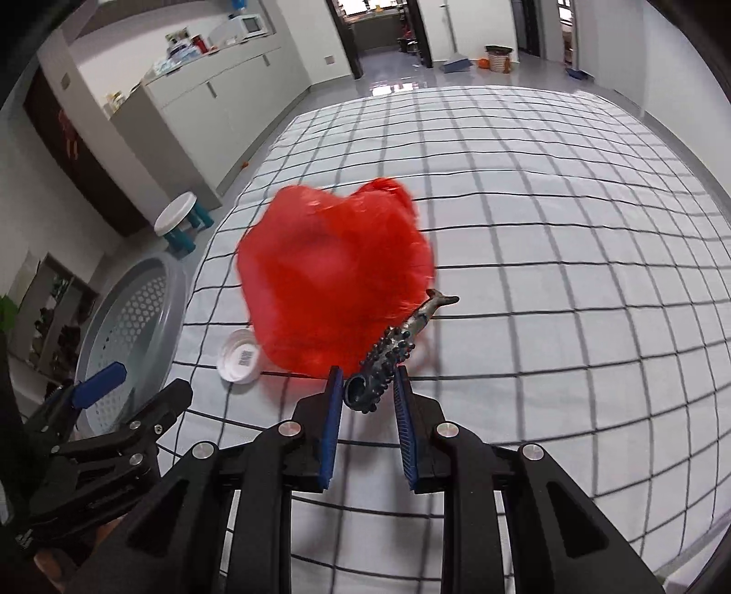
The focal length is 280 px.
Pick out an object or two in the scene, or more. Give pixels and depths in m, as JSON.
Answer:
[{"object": "grey perforated basket", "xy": [133, 320], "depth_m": 0.340}, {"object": "red plastic bag", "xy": [334, 274], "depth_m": 0.133}, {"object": "checked bed sheet", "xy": [571, 283], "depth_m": 0.155}, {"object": "white bowl", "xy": [240, 357], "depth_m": 0.193}]

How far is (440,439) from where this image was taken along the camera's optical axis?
7.3 cm

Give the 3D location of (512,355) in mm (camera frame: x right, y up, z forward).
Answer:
(84, -25, 146)

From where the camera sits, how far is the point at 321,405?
0.303 ft

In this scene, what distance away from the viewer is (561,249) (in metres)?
0.169

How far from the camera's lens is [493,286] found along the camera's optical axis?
171mm

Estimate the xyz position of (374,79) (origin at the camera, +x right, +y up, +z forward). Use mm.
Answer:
(70, 2241, 2023)

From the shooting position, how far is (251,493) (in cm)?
5.1

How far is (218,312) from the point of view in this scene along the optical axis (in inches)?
8.78

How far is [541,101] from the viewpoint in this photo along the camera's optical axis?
0.308 m

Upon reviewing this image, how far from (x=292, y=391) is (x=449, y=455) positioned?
0.403ft

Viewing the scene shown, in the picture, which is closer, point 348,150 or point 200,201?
point 348,150

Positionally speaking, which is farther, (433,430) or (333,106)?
(333,106)

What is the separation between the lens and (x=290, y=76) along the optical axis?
180.1 cm

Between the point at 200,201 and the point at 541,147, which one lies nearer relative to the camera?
the point at 541,147

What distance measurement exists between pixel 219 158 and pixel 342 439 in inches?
63.70

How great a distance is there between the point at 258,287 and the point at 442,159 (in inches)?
9.03

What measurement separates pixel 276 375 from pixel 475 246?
6.55 inches
